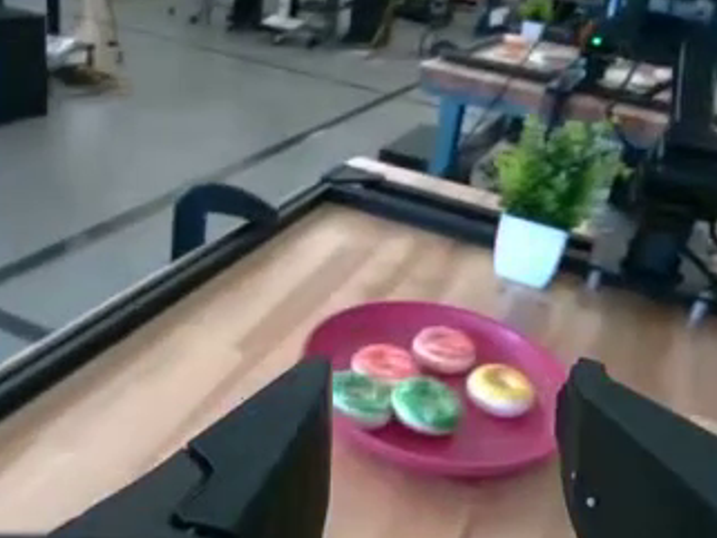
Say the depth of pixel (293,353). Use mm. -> 556 mm
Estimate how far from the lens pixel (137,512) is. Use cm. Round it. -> 6 cm
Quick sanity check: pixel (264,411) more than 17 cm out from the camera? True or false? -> false
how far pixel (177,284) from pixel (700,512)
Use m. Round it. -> 0.57 m
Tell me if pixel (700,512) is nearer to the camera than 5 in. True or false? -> true
